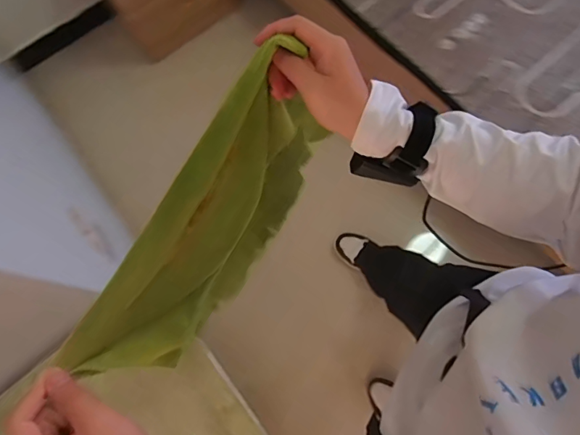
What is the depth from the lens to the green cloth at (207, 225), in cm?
44.4
